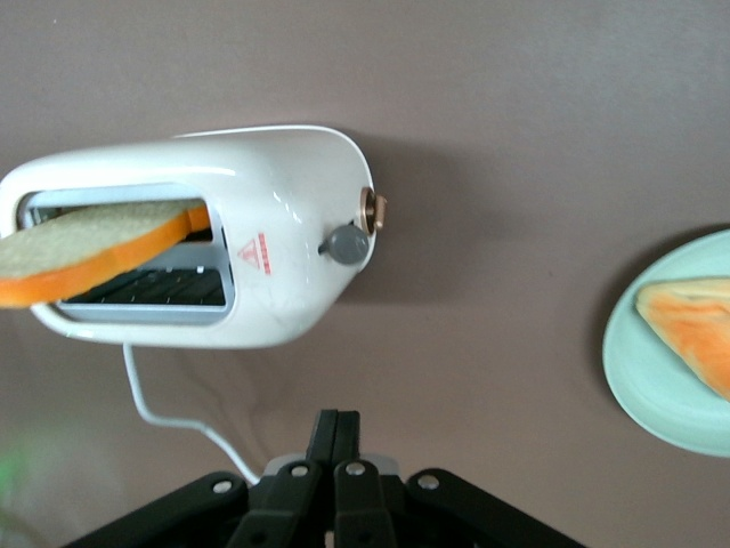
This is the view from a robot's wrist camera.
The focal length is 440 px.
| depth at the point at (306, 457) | 119 millimeters |
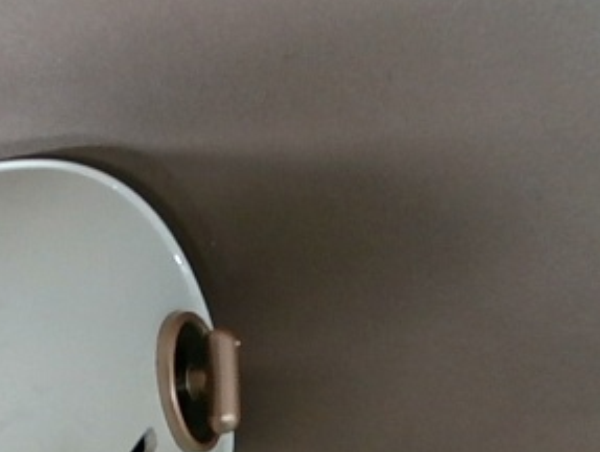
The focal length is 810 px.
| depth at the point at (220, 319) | 259 millimeters |
